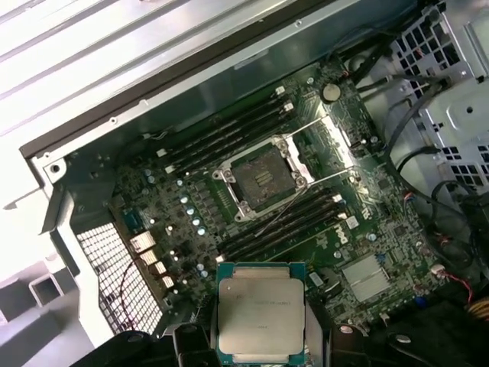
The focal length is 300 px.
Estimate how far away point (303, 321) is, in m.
0.150
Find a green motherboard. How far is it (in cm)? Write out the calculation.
Pixel: (277, 179)
Edges: (154, 280), (388, 172)
Span in pixels = √((388 − 154)² + (280 − 172)²) = 258 px
Physical span ≈ 29.6 cm
Depth = focal length × physical span / span in pixels = 300 × 29.6 / 258 = 34.4 cm
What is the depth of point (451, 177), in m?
0.366
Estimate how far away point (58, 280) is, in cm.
33.1
